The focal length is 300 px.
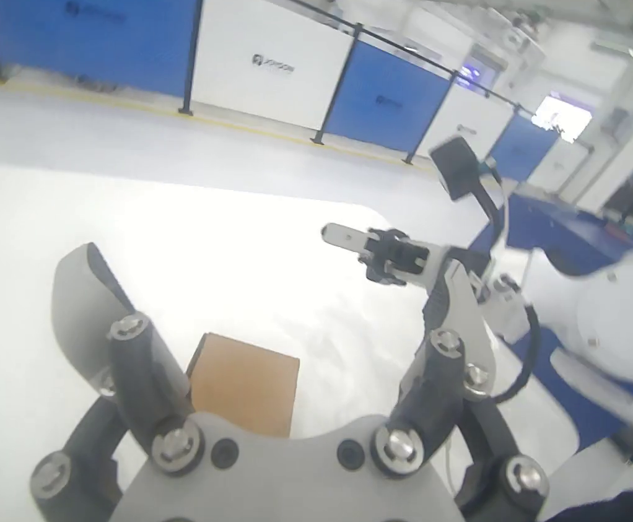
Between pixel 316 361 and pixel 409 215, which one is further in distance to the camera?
pixel 409 215

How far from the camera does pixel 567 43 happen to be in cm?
523.7

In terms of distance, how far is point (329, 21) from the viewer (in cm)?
269.0

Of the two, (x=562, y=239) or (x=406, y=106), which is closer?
(x=562, y=239)

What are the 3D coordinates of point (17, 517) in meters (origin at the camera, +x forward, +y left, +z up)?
(0.164, 0.196, -0.171)

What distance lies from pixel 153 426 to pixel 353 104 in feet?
12.016

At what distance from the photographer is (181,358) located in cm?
29.4

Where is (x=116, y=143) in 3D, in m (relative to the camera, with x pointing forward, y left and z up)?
(1.868, 1.374, 0.803)

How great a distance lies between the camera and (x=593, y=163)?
5134 millimetres

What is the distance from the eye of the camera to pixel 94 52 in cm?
218.2

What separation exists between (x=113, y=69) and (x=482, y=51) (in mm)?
6095

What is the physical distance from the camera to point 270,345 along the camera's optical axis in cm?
35.0

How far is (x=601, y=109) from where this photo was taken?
5.013m

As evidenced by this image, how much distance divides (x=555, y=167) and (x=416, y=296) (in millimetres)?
6212

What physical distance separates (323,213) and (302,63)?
111.34 inches

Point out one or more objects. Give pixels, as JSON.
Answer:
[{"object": "carton", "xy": [245, 384]}]

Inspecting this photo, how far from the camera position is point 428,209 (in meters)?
3.017

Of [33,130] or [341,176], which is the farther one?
[341,176]
